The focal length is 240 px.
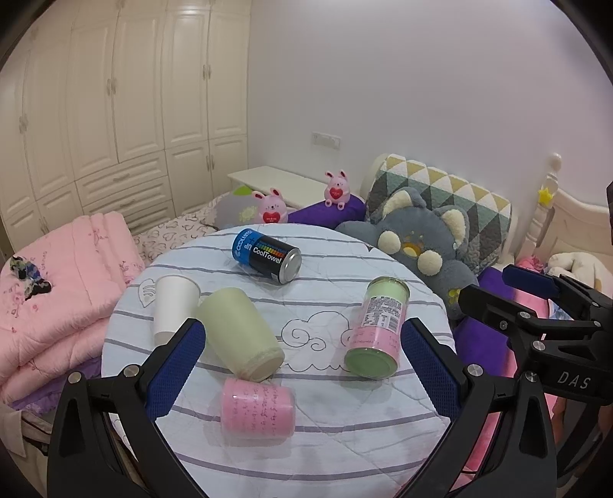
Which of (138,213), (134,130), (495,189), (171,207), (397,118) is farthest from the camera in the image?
(171,207)

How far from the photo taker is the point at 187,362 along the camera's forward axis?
86mm

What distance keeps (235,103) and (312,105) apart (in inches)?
33.30

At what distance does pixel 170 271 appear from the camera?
0.401 m

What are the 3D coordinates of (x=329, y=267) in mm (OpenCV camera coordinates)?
(52, 29, 438)

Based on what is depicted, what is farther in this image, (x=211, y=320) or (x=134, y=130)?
(x=134, y=130)

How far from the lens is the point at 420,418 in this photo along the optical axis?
0.647 feet

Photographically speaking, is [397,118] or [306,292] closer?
[306,292]

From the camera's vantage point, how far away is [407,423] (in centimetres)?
19.6

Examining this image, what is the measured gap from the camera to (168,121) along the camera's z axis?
1.429 metres

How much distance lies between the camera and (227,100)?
1.687 meters

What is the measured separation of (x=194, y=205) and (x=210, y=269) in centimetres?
179.6

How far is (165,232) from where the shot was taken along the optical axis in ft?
4.342

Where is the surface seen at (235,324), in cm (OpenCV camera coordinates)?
(-7.3, 8.0, 24.6)

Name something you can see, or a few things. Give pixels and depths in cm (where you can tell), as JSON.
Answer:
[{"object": "grey plush cushion", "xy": [418, 245], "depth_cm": 80.2}, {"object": "round table", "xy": [345, 452], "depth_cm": 17.5}, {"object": "pale green cup", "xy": [240, 333], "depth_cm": 24.0}, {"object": "folded pink quilt", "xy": [58, 291]}, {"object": "pink cup", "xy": [259, 412], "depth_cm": 17.4}, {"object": "blue-black CoolTowel can", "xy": [267, 255], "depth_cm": 37.7}]

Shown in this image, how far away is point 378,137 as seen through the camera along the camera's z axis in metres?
1.147

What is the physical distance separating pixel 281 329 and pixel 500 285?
0.727 meters

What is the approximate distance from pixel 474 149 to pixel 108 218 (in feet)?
6.486
